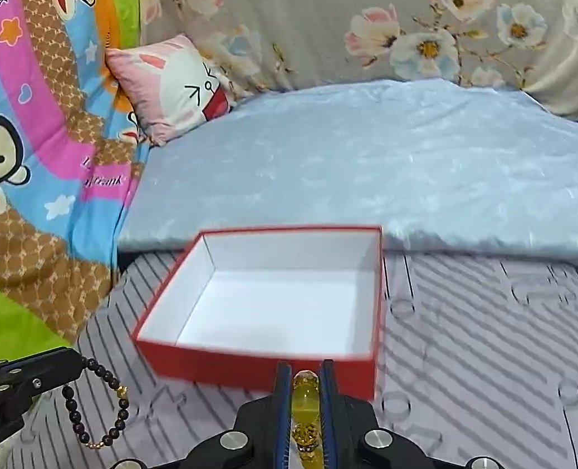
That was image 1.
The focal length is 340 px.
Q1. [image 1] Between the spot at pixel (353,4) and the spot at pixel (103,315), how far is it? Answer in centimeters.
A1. 102.9

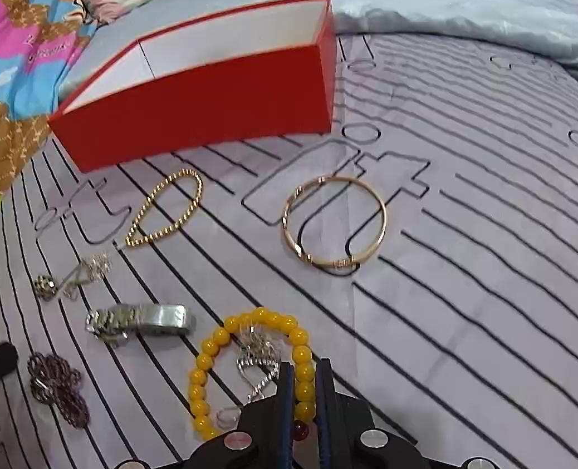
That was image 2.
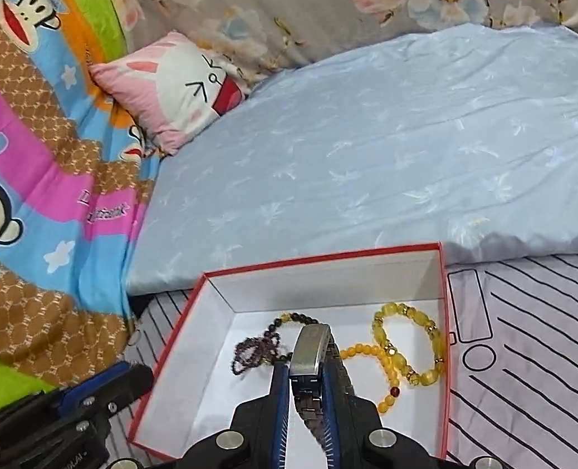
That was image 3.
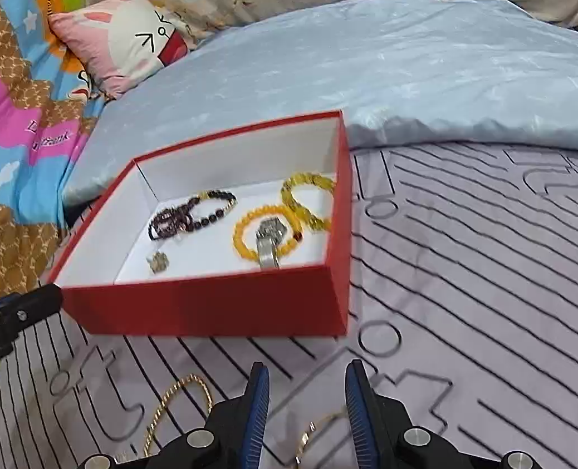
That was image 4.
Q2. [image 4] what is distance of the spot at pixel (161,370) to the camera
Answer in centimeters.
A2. 21.5

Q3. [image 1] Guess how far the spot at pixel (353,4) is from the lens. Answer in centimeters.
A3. 86.7

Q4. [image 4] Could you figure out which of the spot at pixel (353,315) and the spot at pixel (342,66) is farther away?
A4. spot at pixel (342,66)

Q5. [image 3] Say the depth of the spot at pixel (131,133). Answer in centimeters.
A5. 77.0

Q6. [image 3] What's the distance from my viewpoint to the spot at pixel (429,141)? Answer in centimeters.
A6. 41.6

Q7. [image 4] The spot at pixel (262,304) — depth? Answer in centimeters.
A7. 18.5

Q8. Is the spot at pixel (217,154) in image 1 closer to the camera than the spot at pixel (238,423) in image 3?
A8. no

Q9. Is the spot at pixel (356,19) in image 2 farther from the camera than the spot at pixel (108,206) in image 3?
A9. no

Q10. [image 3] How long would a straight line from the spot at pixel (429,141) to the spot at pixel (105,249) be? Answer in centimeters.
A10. 50.4

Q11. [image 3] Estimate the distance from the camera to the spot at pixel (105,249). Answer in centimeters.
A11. 50.2

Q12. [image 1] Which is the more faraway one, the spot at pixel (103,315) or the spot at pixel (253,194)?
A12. spot at pixel (253,194)

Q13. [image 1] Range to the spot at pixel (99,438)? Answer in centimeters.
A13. 26.6

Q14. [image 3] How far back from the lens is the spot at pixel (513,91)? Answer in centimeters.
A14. 46.3

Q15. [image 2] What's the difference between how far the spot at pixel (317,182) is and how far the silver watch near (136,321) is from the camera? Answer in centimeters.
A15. 4.8

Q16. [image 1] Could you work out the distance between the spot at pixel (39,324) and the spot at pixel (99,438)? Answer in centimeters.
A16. 24.2

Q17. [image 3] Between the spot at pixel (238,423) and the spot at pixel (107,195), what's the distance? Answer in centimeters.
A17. 64.9

